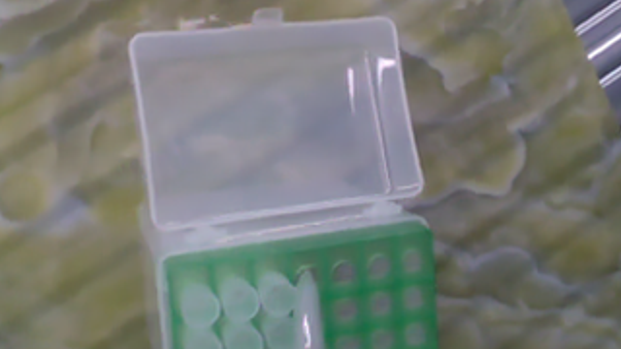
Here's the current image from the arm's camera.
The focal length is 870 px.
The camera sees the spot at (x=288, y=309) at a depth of 0.38m.
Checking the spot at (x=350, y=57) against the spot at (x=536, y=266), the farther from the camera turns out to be the spot at (x=536, y=266).
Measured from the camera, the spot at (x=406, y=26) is 0.52m away.
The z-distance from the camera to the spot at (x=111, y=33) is 0.47m.
